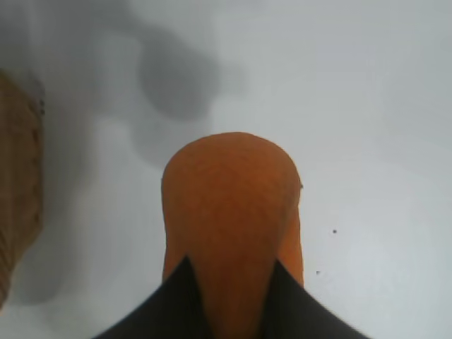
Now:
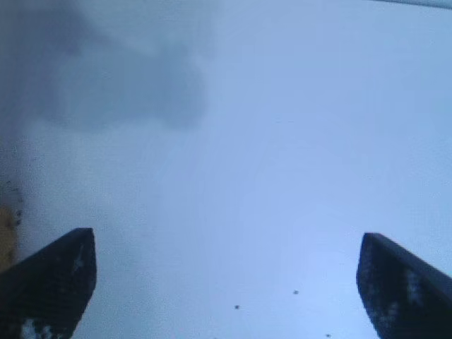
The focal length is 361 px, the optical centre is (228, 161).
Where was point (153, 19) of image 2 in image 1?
out of view
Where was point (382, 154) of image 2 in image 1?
[406, 39]
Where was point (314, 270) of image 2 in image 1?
[328, 159]
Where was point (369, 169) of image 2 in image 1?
[392, 55]
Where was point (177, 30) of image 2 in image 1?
out of view
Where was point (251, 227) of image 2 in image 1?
[265, 115]
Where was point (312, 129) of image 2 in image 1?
[332, 13]
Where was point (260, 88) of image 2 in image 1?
out of view
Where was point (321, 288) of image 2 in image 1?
[334, 178]
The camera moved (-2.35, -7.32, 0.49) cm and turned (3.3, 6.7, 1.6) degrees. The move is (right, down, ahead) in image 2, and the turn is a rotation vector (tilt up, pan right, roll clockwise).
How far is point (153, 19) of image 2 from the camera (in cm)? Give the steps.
Match in image 1: out of view, so can't triangulate
Depth by eye ~ 28.5 cm
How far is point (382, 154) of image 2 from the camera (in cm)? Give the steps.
Match in image 1: (406, 39)
Lens distortion: small
Corrected for the turn = (406, 39) rotated by (-3.3, -6.7, -1.6) degrees = (351, 63)
Parallax in y = 63 - 154 = -91 px
Pixels from centre = 63 - 161 = -98 px
Depth = (focal length * move down - pixels from centre * move ahead) / parallax = (361 * (-7.32) - (-98) * 0.49) / (-91) = (-2642.52 - (-48.02)) / (-91) = -2594.5 / (-91) = 28.5 cm
